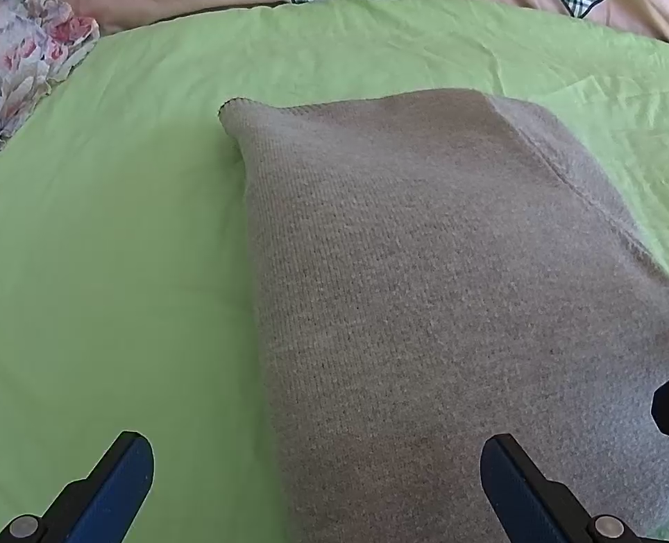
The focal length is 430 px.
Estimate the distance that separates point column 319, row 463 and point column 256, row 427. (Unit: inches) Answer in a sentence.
Between point column 319, row 463 and point column 256, row 427, the distance is 2.1 inches.

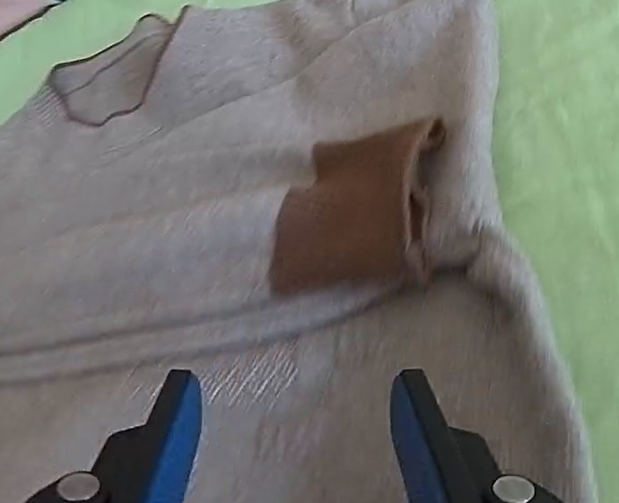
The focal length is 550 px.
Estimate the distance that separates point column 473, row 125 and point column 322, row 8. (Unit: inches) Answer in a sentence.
Between point column 473, row 125 and point column 322, row 8, the distance is 5.7 inches.

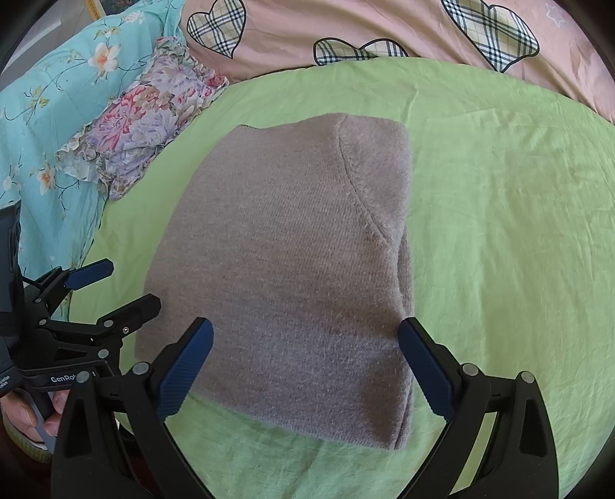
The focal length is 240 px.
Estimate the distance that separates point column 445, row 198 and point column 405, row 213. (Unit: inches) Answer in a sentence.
Between point column 445, row 198 and point column 405, row 213, the distance is 3.2 inches.

